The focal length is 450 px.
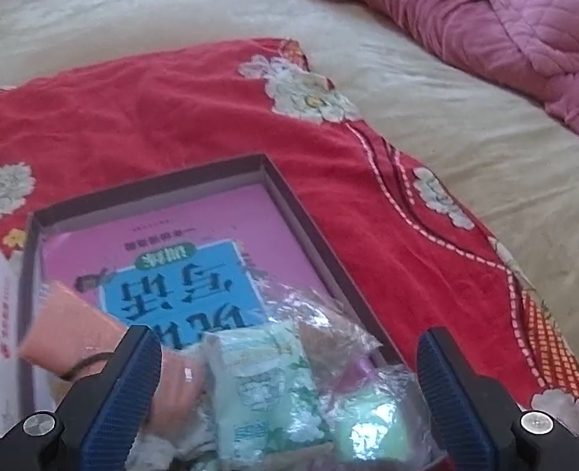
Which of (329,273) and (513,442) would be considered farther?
(329,273)

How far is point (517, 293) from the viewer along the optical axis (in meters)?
0.311

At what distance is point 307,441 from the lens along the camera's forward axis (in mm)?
189

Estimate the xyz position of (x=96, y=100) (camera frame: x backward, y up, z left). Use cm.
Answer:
(-56.1, 18.3, 26.5)

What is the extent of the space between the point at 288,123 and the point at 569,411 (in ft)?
1.251

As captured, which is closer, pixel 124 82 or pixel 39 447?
pixel 39 447

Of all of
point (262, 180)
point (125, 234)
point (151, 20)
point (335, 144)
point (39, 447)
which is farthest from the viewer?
point (151, 20)

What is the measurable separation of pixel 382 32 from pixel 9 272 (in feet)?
2.406

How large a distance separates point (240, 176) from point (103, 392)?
33.8 cm

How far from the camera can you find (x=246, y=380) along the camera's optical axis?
20.9 cm

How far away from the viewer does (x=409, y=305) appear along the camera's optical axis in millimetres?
305

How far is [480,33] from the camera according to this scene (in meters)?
0.624

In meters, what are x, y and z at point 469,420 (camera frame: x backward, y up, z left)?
(-0.079, -0.037, -0.035)

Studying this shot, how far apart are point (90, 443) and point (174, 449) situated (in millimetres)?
158

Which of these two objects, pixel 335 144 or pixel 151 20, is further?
pixel 151 20

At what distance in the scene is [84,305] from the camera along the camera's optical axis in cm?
20.4

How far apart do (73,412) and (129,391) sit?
0.017m

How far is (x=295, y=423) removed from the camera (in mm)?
193

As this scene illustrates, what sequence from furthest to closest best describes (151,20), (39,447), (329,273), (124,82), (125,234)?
(151,20) → (124,82) → (125,234) → (329,273) → (39,447)

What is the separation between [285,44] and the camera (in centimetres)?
67.7

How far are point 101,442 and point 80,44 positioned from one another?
0.895 metres

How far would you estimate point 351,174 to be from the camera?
421 mm

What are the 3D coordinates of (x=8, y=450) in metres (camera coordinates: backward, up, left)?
(-0.064, -0.040, 0.051)
